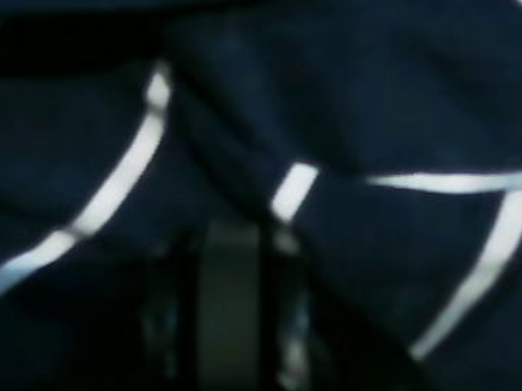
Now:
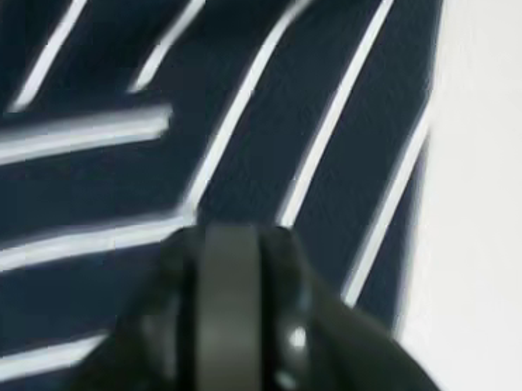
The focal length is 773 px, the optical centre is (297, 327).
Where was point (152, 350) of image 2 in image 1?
on the gripper
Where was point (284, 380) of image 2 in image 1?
on the gripper
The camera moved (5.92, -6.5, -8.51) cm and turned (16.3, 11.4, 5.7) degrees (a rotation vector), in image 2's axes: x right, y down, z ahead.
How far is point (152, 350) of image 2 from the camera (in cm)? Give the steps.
Same point in image 1: it moves with the camera, so can't triangulate
Depth ~ 8.9 cm
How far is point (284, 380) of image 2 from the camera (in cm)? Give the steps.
Same point in image 1: it moves with the camera, so can't triangulate
Depth ~ 9.1 cm
